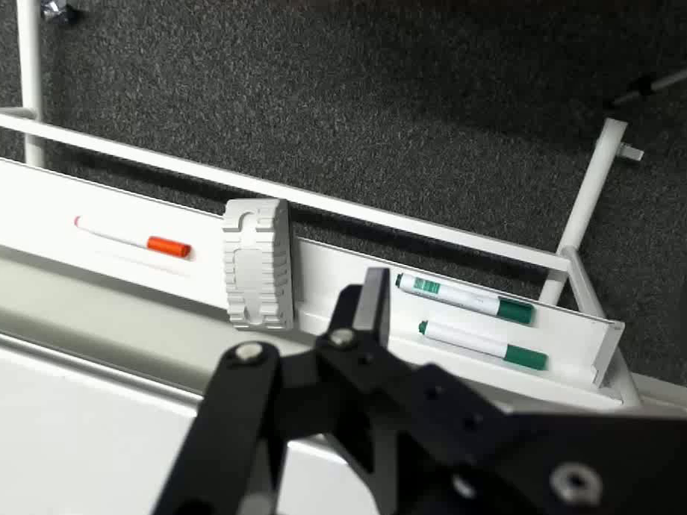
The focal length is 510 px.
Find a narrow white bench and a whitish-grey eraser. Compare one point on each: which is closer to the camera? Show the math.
Narrow white bench: pixel (1, 196), depth ≈ 60.9 cm
Whitish-grey eraser: pixel (255, 266), depth ≈ 49.5 cm
Comparison: 49.5 < 60.9
Closer: whitish-grey eraser
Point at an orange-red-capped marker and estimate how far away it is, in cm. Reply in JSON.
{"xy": [137, 239], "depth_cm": 57.8}
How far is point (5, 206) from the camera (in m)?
0.611
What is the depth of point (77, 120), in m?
1.291
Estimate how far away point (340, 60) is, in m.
1.129
